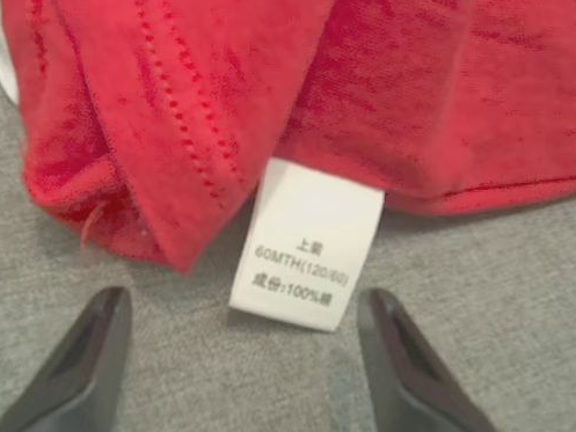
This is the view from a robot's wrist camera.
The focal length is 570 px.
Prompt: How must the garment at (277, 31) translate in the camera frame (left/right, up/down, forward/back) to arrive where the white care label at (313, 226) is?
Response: right by 1 cm, down by 3 cm and forward by 2 cm

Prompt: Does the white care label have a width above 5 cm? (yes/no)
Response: no

